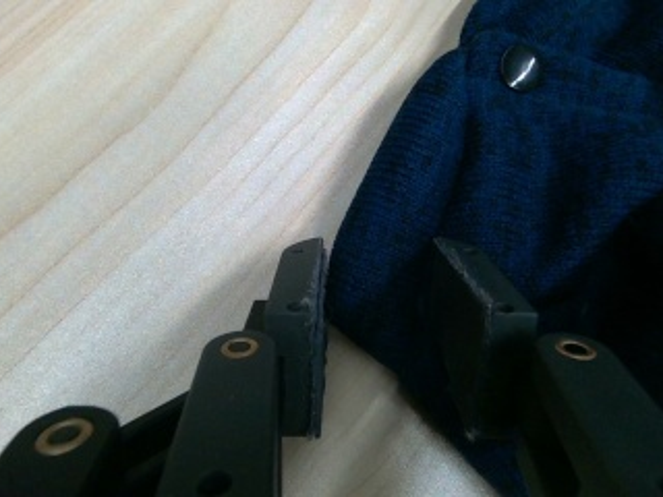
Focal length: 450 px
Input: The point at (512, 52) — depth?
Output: About 4.1 inches
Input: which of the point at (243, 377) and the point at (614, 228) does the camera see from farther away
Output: The point at (614, 228)
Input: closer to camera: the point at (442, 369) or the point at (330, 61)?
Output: The point at (442, 369)
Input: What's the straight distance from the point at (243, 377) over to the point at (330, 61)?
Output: About 4.1 inches
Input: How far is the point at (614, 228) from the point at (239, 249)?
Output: About 3.4 inches
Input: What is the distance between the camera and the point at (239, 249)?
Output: About 4.5 inches
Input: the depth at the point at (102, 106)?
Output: About 4.8 inches
